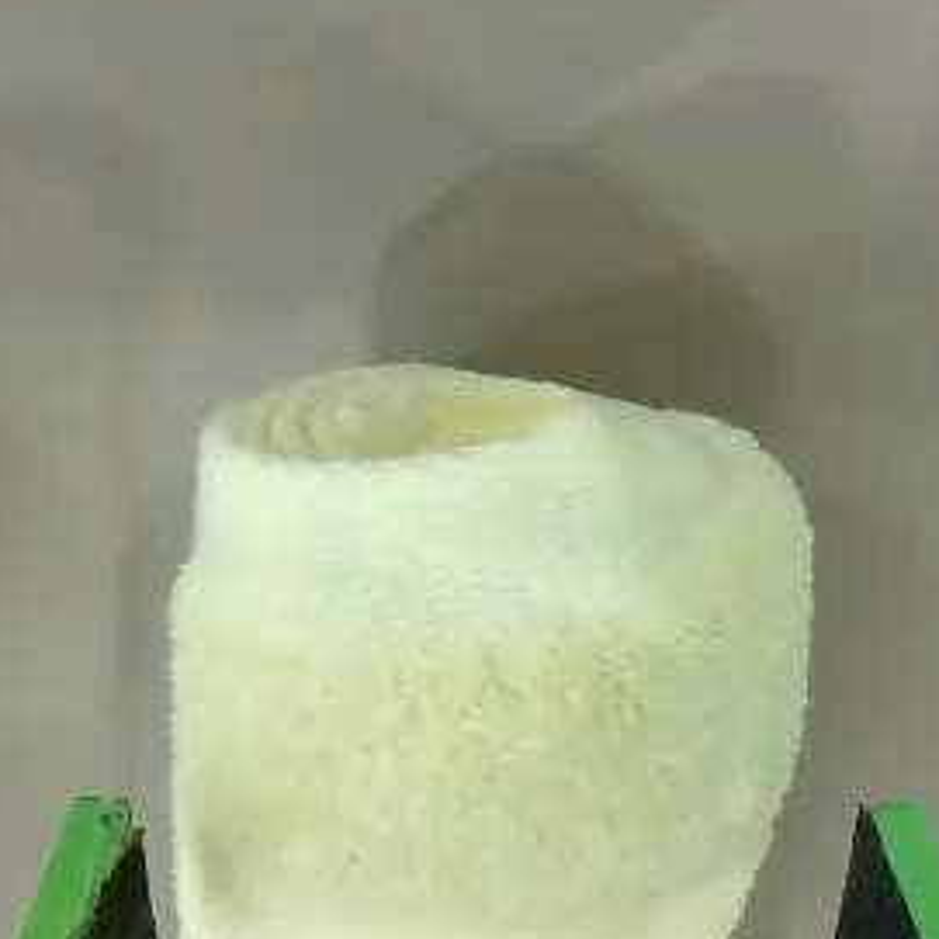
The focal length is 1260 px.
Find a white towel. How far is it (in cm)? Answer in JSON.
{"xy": [493, 611], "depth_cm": 12.4}
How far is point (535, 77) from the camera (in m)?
0.17
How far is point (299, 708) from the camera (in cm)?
12.8
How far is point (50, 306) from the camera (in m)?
0.19
